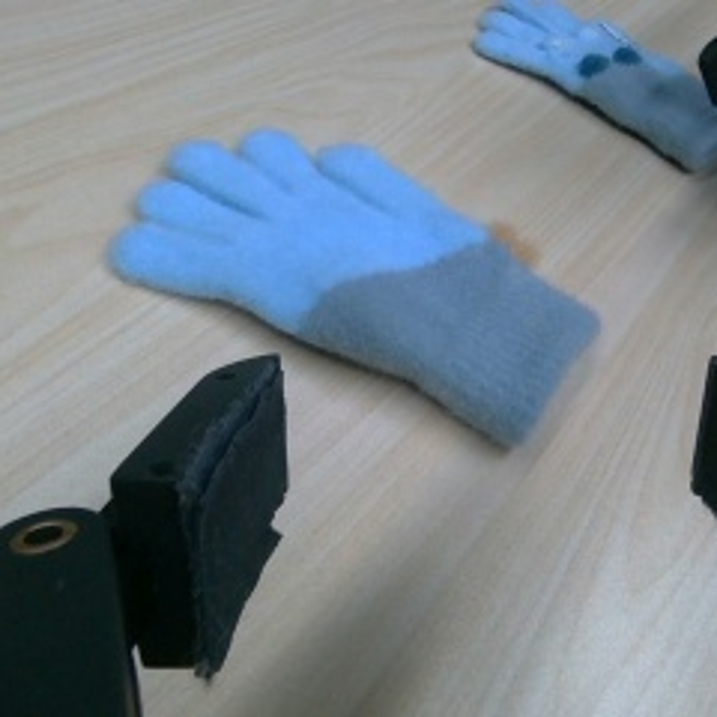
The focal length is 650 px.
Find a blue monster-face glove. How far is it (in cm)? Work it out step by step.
Position in the image: (306, 237)
Edge pixels: (170, 180), (575, 358)
Apparent size = sqrt((575 - 170)^2 + (358 - 180)^2) = 442 px
Actual size: about 13.0 cm
Depth = focal length * actual size / apparent size = 650 * 13.0 / 442 = 19.1 cm
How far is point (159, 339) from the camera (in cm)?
16.6
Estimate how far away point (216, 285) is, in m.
0.173
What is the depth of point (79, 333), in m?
0.161
